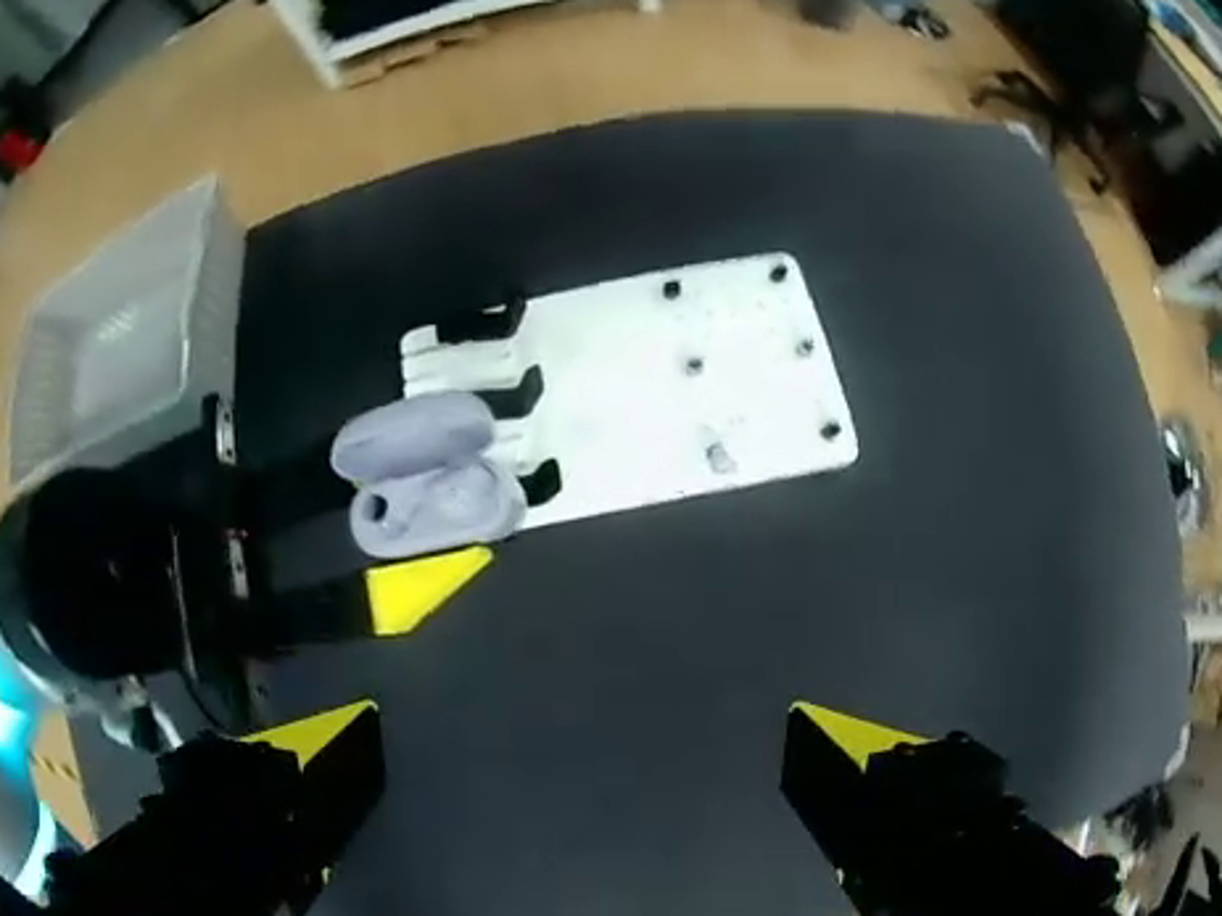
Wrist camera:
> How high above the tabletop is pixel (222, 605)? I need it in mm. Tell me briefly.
It's 206 millimetres up.
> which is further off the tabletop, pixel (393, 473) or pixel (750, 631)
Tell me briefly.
Pixel (393, 473) is higher.
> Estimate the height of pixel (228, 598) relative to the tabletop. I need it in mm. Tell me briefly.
It's 204 millimetres up.
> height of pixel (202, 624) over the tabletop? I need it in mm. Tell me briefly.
Its height is 210 millimetres.
